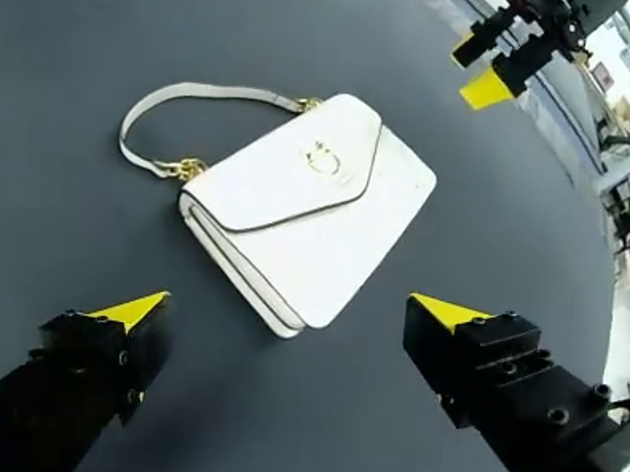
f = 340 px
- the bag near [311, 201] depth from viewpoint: 9.5in
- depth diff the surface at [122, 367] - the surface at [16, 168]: -4.9in
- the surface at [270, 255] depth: 8.5in
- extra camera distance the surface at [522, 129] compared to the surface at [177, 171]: 14.8in
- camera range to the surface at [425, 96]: 18.9in
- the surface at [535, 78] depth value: 38.1in
